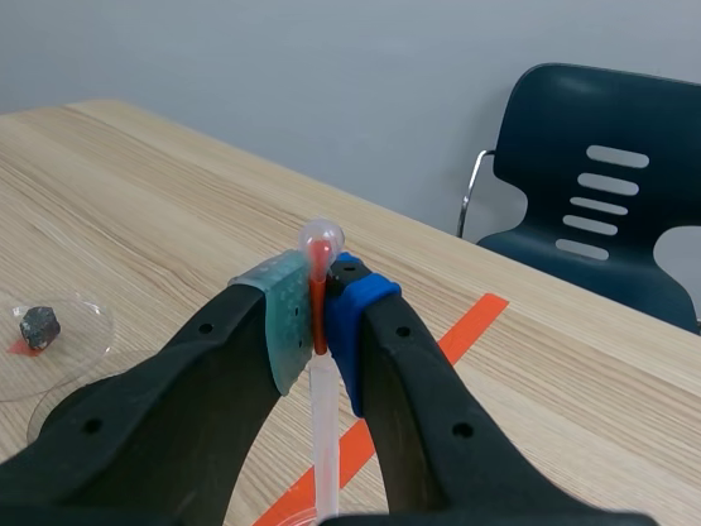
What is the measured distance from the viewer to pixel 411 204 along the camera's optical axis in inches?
43.73

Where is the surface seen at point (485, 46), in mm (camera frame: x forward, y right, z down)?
(904, 251, -402)

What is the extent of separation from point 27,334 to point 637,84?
36.61 inches

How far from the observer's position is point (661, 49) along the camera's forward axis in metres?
0.847

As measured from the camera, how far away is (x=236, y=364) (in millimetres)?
90

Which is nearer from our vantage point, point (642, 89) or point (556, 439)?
point (556, 439)

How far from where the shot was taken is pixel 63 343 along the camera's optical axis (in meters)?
0.320

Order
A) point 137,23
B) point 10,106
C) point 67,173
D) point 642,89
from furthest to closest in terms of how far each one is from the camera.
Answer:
point 10,106 > point 137,23 > point 642,89 > point 67,173

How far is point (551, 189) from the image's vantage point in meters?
0.934

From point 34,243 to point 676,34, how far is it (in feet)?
3.285

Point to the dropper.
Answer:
(320, 381)

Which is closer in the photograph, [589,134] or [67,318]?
[67,318]

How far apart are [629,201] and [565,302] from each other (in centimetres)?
61.9

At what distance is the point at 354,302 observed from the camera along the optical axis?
4.00 inches

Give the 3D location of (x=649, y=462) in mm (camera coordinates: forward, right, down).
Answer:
(270, 169, 112)

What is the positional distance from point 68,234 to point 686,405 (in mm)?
491

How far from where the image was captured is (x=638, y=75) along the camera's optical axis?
831mm

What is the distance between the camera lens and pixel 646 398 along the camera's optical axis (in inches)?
12.25
